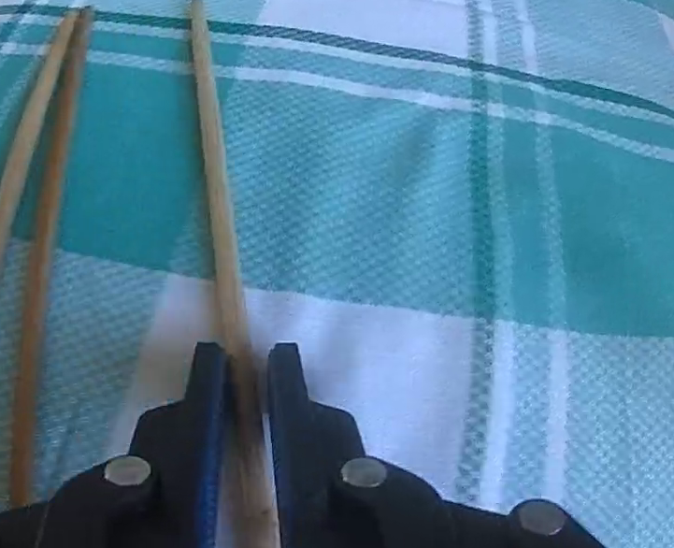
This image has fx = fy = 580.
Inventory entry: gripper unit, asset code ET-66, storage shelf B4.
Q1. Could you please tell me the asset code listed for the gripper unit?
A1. The asset code listed for the gripper unit is ET-66.

Q2. From this vantage point, how far off is the spot at (145, 332) (millimeters)?
A2. 130mm.

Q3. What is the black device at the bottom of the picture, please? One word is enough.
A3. Gripper

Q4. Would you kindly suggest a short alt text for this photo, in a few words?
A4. Robot gripper around a stick on checked cloth

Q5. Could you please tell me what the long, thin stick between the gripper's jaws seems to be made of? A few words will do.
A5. Wood or bamboo

